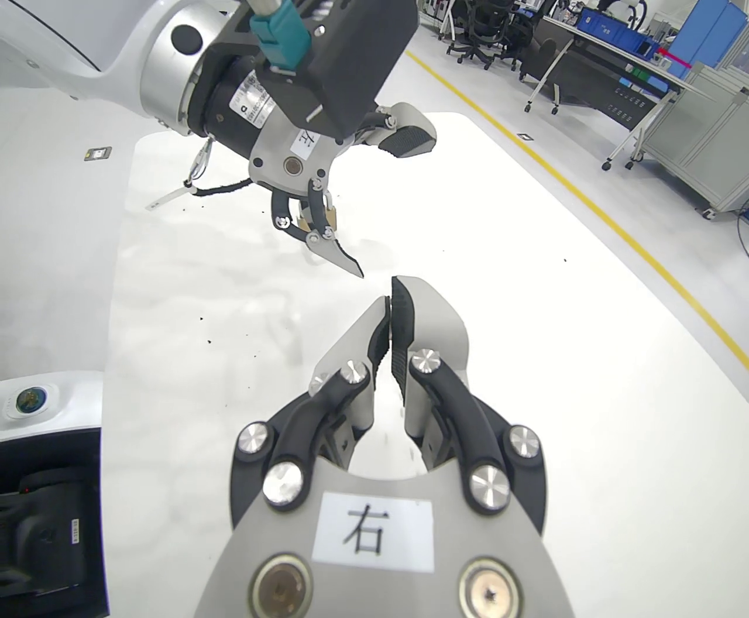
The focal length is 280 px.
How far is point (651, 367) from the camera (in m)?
0.276
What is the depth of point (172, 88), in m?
0.147
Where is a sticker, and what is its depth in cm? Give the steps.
Position in the image: (249, 96)
Opposite edges: (238, 87), (271, 110)
Size in the image = sqrt((271 - 238)**2 + (110 - 87)**2) = 40 px
Physical size ~ 2.3 cm
Depth = focal length * physical size / size in the image = 280 * 2.3 / 40 = 16.1 cm
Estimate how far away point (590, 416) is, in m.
0.239
